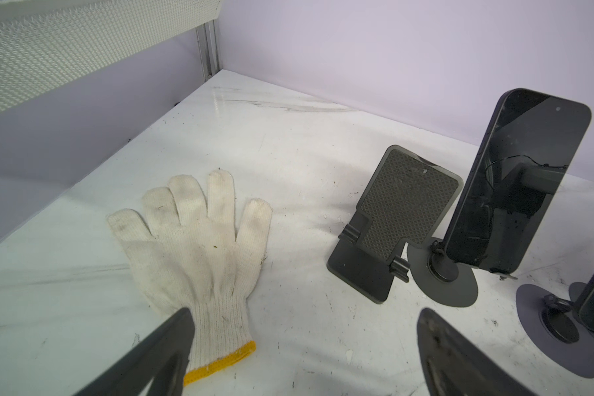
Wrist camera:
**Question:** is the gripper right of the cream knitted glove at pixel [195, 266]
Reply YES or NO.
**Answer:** YES

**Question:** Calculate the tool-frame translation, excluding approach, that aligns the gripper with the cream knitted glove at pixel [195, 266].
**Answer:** left by 4.4 inches, then down by 2.7 inches

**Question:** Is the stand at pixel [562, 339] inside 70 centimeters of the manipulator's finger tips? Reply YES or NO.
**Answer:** YES

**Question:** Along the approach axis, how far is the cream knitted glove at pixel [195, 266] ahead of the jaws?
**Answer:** 4.0 inches

